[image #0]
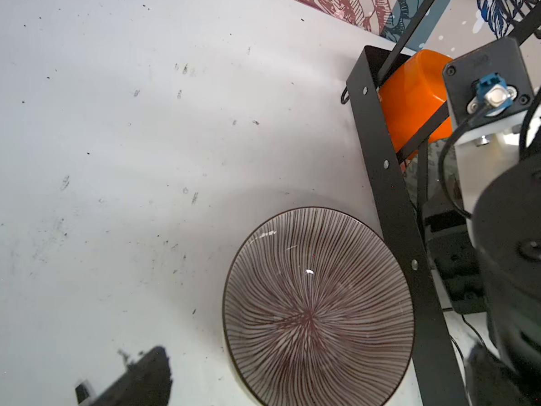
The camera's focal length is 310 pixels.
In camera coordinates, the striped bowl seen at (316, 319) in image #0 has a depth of 22.0 centimetres.
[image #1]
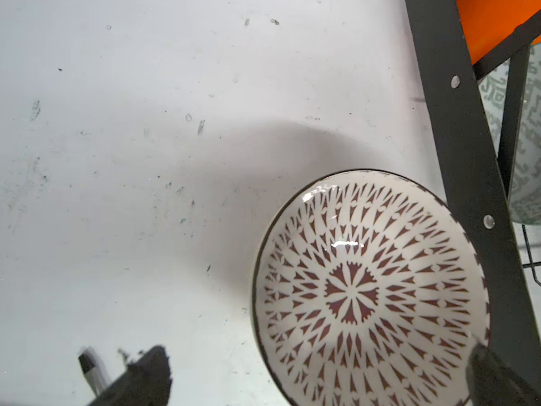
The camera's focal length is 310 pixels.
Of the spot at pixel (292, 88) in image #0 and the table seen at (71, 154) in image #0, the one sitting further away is the spot at pixel (292, 88) in image #0.
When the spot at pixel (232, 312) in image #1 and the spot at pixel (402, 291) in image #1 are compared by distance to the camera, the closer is the spot at pixel (402, 291) in image #1.
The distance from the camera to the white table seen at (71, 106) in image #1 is 22.0 centimetres.
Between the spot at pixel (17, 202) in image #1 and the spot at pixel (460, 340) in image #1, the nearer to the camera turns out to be the spot at pixel (460, 340) in image #1.
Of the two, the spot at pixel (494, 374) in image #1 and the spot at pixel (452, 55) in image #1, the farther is the spot at pixel (452, 55) in image #1.
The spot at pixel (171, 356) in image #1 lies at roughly 19.8 centimetres from the camera.
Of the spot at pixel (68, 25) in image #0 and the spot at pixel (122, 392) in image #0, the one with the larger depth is the spot at pixel (68, 25) in image #0.
